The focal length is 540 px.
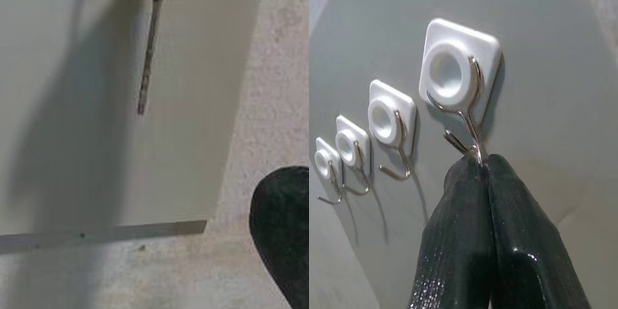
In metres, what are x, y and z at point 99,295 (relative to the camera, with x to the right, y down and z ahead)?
(-0.027, 0.068, 0.259)

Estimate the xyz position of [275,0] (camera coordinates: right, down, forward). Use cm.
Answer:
(5.1, -6.7, 24.2)

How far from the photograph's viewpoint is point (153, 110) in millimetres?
232

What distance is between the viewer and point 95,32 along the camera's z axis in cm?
20.6

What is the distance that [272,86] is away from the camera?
26.0cm

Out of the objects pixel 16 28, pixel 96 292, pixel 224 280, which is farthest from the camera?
pixel 224 280

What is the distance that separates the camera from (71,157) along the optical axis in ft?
0.729

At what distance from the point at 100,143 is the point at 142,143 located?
0.78 inches

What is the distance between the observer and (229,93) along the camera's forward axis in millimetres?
249

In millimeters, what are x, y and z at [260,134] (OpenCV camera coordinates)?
(49, -10, 267)

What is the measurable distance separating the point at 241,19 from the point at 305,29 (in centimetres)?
3.7

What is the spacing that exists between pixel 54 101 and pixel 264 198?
0.123m

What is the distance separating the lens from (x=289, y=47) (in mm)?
256

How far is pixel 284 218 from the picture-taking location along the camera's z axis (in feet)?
0.320

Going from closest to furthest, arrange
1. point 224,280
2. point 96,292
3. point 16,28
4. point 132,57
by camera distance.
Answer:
point 16,28 → point 132,57 → point 96,292 → point 224,280

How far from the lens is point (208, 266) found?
285 mm

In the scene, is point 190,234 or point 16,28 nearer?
point 16,28

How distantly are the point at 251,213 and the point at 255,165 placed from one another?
0.167 metres

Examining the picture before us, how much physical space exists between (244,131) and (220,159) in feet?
0.055

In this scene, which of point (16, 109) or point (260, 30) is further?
point (260, 30)

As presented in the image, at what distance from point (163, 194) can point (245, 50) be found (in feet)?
0.243

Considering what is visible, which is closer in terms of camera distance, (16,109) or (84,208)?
(16,109)

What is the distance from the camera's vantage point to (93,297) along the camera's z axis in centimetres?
25.8
